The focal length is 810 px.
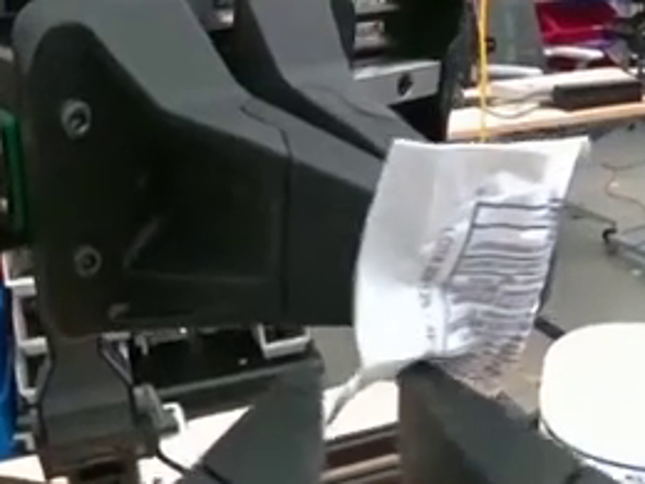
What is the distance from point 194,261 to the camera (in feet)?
0.465

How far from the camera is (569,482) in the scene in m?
0.071

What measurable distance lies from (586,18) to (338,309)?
5.021 m

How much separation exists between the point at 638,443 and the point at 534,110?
211.7cm

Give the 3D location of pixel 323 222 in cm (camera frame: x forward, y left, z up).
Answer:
(12.4, 0.0, 0.3)

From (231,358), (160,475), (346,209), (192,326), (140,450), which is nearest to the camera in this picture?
(346,209)

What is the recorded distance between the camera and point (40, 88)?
0.128 meters

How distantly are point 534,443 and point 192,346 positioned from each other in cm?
230.8

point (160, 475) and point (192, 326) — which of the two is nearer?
point (192, 326)

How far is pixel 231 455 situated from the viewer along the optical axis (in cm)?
7.5

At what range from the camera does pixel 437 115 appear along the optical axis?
0.222 meters

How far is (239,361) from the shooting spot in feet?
7.584

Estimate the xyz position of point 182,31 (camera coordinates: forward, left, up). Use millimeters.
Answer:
(140, 25, 37)

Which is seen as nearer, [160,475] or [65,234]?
[65,234]

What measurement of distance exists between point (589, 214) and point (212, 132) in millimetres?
3694

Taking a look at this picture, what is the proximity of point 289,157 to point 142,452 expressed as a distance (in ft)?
1.770

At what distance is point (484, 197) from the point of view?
10.8 cm

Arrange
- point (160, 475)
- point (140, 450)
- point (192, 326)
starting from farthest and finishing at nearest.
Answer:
point (160, 475) > point (140, 450) > point (192, 326)

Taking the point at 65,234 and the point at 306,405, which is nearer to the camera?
the point at 306,405

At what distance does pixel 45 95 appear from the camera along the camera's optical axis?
0.129 m

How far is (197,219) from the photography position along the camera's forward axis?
139 millimetres

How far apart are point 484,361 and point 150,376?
88.32 inches

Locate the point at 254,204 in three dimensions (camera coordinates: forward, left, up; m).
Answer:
(0.130, 0.011, 0.006)
